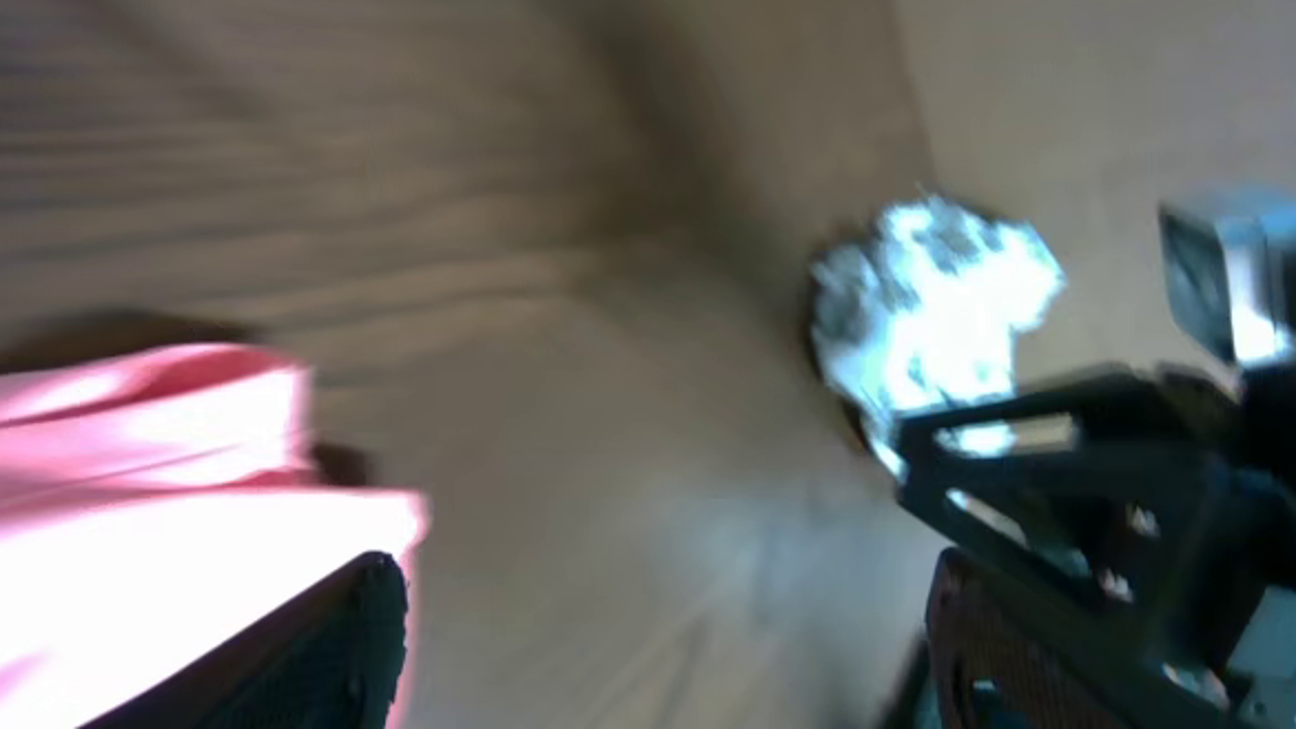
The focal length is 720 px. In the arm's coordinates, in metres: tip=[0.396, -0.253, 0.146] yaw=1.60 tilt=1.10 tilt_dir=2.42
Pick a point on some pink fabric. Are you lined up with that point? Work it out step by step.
Pink fabric: pixel (138, 508)
Going straight down, the gripper lands at: (192, 548)
Error right in the picture ≈ -0.014 m
Error up in the picture ≈ 0.009 m
Picture right, in the arm's axes = (cos(yaw), sin(yaw)) = (cos(1.60), sin(1.60)) = (-0.029, 1.000)
Picture up, in the arm's axes = (-sin(yaw), cos(yaw)) = (-1.000, -0.029)
Move = error right * picture right + error up * picture up = -0.014 * (-0.029, 1.000) + 0.009 * (-1.000, -0.029) = (-0.009, -0.014) m
Goal = tip + move = (0.396, -0.253) + (-0.009, -0.014) = (0.387, -0.267) m
Distance to move = sqrt((-0.009)^2 + (-0.014)^2) = 0.017 m
Lined up (within 0.02 m)? 0.017 < 0.02, so yes
